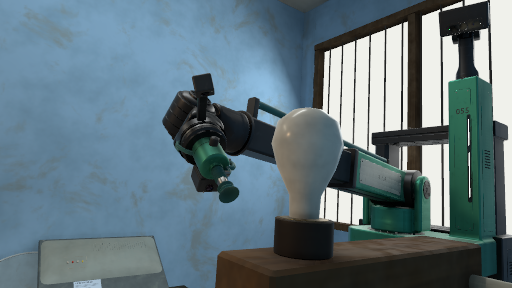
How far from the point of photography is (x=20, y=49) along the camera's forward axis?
5.662ft

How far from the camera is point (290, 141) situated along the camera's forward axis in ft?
0.841

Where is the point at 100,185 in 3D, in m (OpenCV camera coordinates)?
(-0.887, 0.237, 1.912)

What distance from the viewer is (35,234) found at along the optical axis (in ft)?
5.624

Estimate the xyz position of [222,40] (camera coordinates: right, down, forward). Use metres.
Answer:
(-0.247, -0.763, 2.470)

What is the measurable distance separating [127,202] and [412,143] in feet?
5.185

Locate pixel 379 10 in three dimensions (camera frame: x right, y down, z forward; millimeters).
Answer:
(875, -946, 2374)

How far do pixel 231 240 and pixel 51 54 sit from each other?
5.294 feet

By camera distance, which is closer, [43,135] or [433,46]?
[43,135]

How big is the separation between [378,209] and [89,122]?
1.618m

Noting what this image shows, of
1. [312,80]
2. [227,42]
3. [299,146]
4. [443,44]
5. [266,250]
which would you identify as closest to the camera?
[299,146]

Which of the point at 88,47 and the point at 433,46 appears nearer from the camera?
the point at 88,47

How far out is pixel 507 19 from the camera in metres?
1.802

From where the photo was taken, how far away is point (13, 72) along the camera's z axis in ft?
5.584

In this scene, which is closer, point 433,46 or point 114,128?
point 114,128

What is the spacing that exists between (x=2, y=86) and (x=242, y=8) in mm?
1670

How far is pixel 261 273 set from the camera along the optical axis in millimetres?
215

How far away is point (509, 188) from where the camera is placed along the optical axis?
1.703 meters

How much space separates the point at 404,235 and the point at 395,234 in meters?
0.023

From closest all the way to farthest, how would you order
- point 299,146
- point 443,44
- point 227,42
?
point 299,146 → point 443,44 → point 227,42

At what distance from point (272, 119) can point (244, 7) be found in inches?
35.41

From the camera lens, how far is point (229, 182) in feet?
1.283

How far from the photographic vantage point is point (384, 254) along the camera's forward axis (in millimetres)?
290
